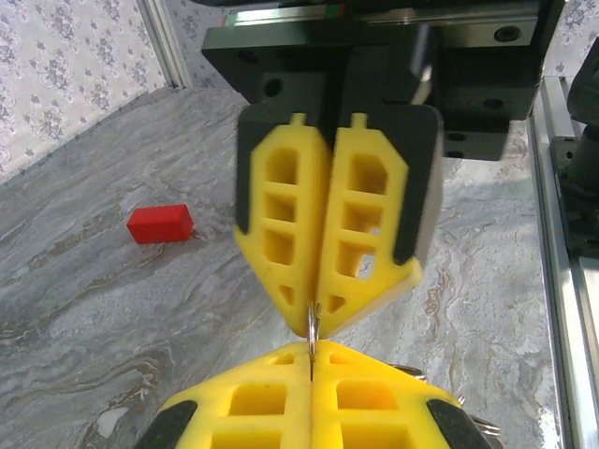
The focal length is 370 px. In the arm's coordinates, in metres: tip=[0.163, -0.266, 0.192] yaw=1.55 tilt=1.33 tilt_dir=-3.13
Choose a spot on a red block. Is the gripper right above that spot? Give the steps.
Red block: at (161, 224)
Going straight down, the gripper lands: below the picture
Gap right in the picture ≈ -0.176 m
Gap up in the picture ≈ 0.249 m
Picture right, in the arm's axes = (cos(yaw), sin(yaw)) = (cos(1.55), sin(1.55)) = (0.021, 1.000)
Picture up, in the arm's axes = (-sin(yaw), cos(yaw)) = (-1.000, 0.021)
Move = gap right · picture right + gap up · picture up = -0.176 · (0.021, 1.000) + 0.249 · (-1.000, 0.021) = (-0.253, -0.171) m
Target = tip + move = (0.163, -0.266) + (-0.253, -0.171) = (-0.090, -0.437) m
Length of the move = √((-0.253)² + (-0.171)²) = 0.305 m
Lined up (within 0.02 m)? 0.305 ≥ 0.02, so no
